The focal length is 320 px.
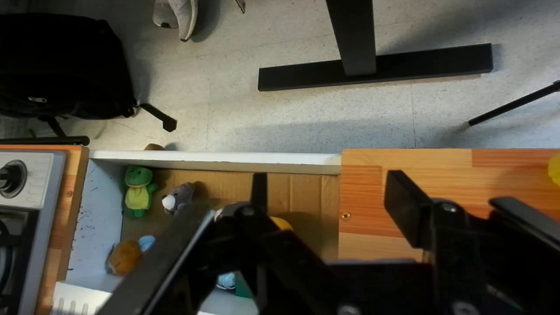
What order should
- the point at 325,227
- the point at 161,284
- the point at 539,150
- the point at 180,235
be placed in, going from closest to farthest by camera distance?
the point at 161,284 < the point at 180,235 < the point at 539,150 < the point at 325,227

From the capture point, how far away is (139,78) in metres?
1.157

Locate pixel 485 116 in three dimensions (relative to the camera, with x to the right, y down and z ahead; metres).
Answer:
(0.494, -0.097, 0.768)

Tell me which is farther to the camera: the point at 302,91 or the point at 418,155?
the point at 302,91

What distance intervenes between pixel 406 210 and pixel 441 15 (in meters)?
0.946

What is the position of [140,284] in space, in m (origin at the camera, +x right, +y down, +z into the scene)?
(-0.036, 0.033, 0.083)

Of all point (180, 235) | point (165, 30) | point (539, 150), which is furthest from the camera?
point (165, 30)

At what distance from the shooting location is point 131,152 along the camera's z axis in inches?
15.91

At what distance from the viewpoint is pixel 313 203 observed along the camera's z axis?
1.309ft

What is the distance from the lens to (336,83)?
920mm

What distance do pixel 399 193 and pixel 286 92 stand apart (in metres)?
0.851

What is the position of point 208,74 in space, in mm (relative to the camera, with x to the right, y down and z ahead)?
(-234, -277, 1069)

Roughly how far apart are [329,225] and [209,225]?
0.986 ft

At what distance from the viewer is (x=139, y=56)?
1182 mm

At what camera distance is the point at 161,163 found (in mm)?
421

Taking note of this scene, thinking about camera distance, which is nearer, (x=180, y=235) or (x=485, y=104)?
(x=180, y=235)

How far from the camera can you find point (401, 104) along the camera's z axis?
0.866 metres

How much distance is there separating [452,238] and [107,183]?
0.455m

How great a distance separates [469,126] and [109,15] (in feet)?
4.409

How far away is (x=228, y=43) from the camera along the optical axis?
1075 millimetres

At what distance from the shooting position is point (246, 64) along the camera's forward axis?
1035 mm

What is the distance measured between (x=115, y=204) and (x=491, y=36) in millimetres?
957
